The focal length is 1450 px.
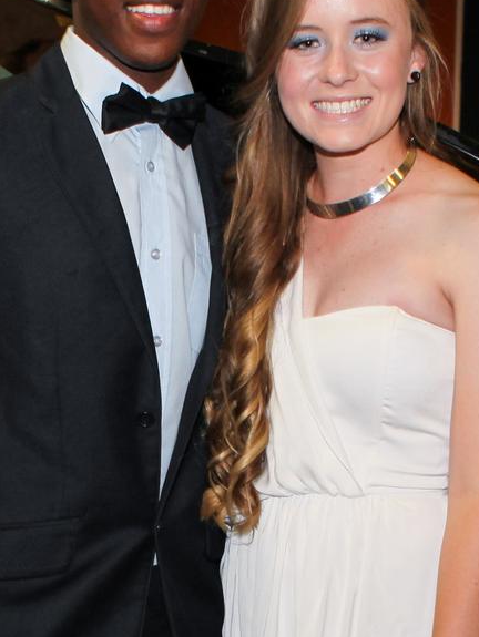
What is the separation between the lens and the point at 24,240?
5.60ft

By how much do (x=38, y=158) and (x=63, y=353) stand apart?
241 mm

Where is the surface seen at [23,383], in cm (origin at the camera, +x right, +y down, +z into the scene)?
(-25, 8, 171)

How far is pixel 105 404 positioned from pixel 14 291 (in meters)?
0.17

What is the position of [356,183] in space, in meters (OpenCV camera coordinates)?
(0.15, -0.18, 1.93)

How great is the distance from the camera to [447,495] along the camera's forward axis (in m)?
1.81

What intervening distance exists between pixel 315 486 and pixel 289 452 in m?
0.06

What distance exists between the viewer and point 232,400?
185 cm

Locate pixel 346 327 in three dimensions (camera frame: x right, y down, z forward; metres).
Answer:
(0.13, 0.01, 1.82)

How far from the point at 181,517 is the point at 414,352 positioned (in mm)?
357

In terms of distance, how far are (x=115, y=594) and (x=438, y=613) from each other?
1.29 ft

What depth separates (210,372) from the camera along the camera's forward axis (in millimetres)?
1822

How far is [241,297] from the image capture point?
1897 millimetres

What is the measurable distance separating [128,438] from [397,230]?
1.40 feet

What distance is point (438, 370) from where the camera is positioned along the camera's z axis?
5.83 feet

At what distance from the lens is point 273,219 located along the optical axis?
6.38 ft

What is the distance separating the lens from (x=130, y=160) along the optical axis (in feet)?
6.10

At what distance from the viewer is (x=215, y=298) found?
1.88 meters
